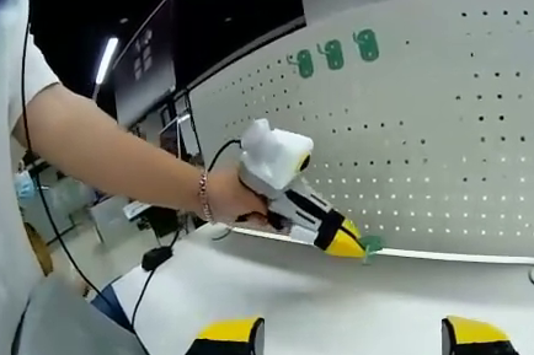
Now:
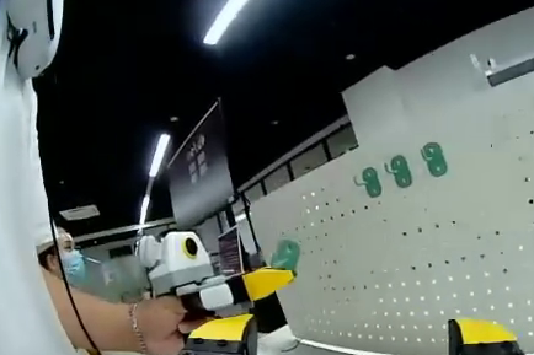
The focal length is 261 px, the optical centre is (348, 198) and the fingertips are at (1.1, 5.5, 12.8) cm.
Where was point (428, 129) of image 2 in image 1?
[368, 14]
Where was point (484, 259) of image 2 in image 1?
[408, 165]
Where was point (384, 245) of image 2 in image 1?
[311, 128]
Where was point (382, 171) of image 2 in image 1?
[315, 52]
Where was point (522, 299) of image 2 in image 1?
[441, 210]
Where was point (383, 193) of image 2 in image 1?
[314, 74]
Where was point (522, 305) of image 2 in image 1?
[440, 216]
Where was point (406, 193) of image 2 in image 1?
[337, 76]
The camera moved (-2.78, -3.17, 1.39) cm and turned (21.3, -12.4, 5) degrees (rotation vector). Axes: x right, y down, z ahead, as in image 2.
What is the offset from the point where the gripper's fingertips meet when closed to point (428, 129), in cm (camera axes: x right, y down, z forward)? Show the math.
In image 1: (368, 14)
Lens distortion: too large to triangulate
Depth by eye ≈ 31.9 cm
Right of the camera ≈ 10.5 cm
Down from the camera ≈ -9.0 cm
Offset = (right, down, depth) − fingertips = (10.5, -9.0, 31.9) − (1.1, 5.5, 12.8) = (9.4, -14.5, 19.1) cm
Between the fingers? no
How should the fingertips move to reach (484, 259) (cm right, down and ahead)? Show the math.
In image 1: (408, 165)
Lens distortion: too large to triangulate
Depth by eye ≈ 29.5 cm
Right of the camera ≈ 17.4 cm
Down from the camera ≈ 7.8 cm
Offset = (right, down, depth) − fingertips = (17.4, 7.8, 29.5) − (1.1, 5.5, 12.8) = (16.3, 2.3, 16.7) cm
Between the fingers? no
